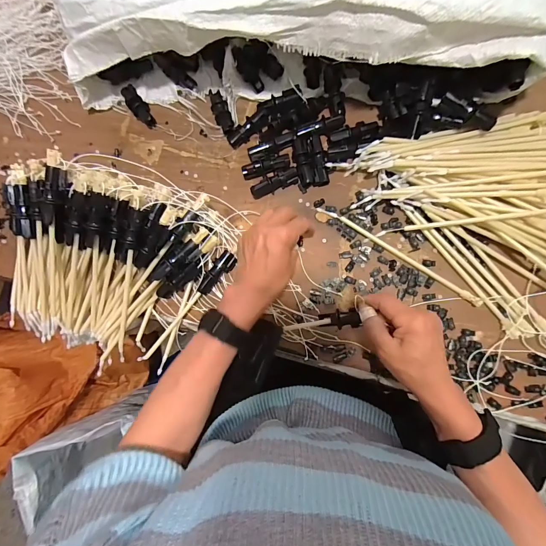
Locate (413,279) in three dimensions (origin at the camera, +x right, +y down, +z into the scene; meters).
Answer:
(0.181, 0.008, 0.412)

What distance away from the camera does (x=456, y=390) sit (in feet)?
1.000

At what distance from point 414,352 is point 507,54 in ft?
1.026

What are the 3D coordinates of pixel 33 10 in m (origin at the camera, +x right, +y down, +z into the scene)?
(-0.372, -0.408, 0.498)

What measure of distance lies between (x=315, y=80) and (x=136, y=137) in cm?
27.2

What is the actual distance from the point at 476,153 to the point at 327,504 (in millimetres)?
403

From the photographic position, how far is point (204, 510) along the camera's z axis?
0.637ft

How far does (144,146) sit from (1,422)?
0.592m

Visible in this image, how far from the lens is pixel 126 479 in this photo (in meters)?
0.249

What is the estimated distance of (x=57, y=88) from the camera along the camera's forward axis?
486mm

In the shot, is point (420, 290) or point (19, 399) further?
point (19, 399)

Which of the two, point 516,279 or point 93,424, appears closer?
point 516,279

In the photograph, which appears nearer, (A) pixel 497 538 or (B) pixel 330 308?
(A) pixel 497 538

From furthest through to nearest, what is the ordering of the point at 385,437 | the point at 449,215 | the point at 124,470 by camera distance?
the point at 449,215 > the point at 385,437 > the point at 124,470

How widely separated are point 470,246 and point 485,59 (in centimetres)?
20.0

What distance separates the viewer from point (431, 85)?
386 mm

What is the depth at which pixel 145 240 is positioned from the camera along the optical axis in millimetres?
379

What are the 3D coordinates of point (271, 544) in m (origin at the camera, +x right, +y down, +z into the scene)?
(-0.001, 0.147, 0.168)

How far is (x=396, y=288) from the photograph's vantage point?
1.355 feet

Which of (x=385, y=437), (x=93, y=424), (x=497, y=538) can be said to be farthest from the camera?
(x=93, y=424)

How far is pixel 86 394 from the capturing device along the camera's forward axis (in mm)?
774

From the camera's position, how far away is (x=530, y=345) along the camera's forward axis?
0.384 meters

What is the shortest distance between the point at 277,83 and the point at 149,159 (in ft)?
0.712
